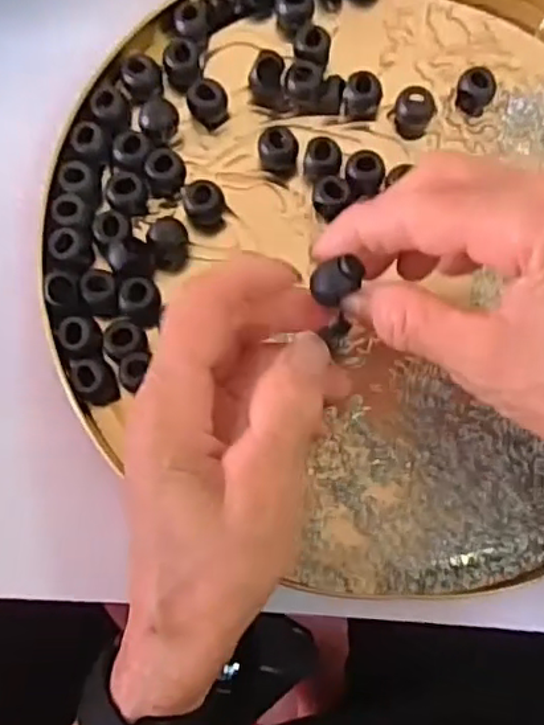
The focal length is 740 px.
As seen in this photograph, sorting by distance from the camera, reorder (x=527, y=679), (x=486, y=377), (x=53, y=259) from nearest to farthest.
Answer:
1. (x=486, y=377)
2. (x=53, y=259)
3. (x=527, y=679)

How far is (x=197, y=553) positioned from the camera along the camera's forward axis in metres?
0.23

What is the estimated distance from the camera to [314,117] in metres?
0.36

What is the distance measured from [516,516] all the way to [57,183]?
0.777 feet

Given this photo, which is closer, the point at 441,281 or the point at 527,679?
the point at 441,281

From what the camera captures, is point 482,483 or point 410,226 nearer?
point 410,226

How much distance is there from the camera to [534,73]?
14.20 inches

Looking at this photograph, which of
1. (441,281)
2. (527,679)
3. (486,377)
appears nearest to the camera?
(486,377)

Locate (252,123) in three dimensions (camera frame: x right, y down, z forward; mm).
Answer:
(-8, -108, 359)

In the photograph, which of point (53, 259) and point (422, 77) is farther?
point (422, 77)

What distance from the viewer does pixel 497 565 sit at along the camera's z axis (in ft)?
0.96

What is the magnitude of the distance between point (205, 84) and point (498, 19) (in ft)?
0.47

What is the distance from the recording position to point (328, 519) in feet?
0.99

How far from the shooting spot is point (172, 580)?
230 mm

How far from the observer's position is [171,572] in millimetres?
231

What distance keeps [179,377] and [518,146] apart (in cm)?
20.6

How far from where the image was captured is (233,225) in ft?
1.12

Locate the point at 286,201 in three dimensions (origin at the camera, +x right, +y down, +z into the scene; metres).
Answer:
(0.007, -0.070, 0.341)

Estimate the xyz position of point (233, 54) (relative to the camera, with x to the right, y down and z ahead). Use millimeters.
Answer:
(-16, -139, 365)

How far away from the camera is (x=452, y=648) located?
43.7cm

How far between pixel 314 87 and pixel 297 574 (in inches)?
8.43

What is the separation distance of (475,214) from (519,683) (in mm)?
328

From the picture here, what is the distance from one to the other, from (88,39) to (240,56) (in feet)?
0.23
